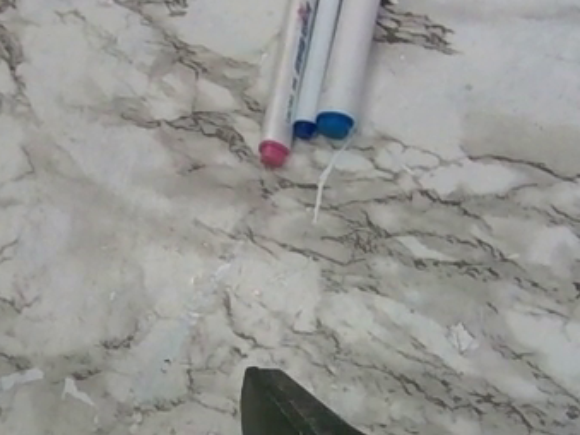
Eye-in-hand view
- depth from camera for pixel (464, 381)
I need it in centimetres.
- 27.9 cm
- depth from camera for pixel (413, 389)
I need it in centimetres.
- 28.1 cm
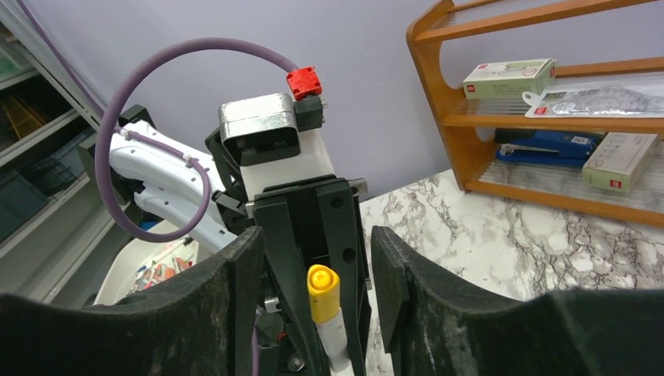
- depth from camera for pixel (103, 19)
I need it in centimetres.
- 57.8 cm
- depth from camera for pixel (558, 174)
I need it in centimetres.
- 53.3 cm
